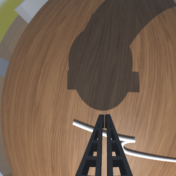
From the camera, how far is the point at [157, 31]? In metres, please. 0.14 meters
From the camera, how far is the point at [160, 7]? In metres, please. 0.14 meters
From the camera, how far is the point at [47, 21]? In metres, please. 0.23 meters
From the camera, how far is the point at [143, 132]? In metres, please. 0.12 meters
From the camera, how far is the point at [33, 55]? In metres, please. 0.21 meters
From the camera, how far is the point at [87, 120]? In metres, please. 0.15 meters
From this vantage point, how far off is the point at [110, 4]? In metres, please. 0.18 meters
